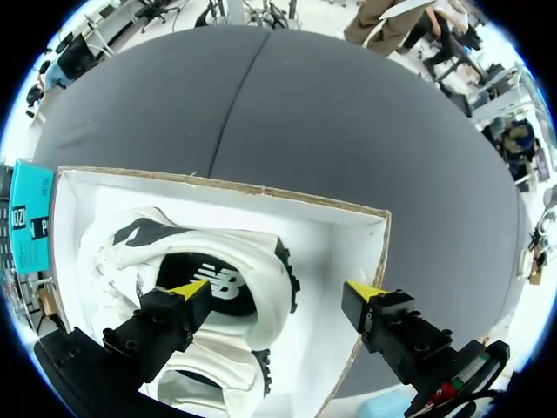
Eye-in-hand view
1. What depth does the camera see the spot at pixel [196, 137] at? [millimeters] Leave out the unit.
207
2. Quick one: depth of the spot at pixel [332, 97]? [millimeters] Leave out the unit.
218
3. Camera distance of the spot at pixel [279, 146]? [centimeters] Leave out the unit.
21.0
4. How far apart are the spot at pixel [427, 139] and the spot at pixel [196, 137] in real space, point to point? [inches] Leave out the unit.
14.6
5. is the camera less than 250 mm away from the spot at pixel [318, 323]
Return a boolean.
true
